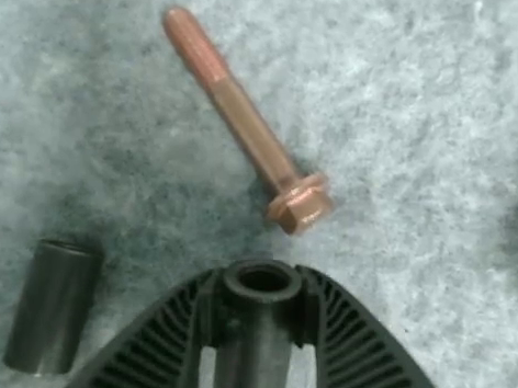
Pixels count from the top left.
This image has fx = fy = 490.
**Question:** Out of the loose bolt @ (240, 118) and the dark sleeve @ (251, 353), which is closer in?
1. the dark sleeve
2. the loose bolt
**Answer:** 1

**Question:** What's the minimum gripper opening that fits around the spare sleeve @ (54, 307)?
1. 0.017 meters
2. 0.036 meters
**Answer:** 1

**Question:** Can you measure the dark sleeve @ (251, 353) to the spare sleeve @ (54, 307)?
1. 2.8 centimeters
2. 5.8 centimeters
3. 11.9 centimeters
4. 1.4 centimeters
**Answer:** 2

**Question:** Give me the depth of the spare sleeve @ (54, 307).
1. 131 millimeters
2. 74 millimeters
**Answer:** 1

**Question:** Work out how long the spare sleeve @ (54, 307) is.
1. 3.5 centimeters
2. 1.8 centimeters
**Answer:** 1

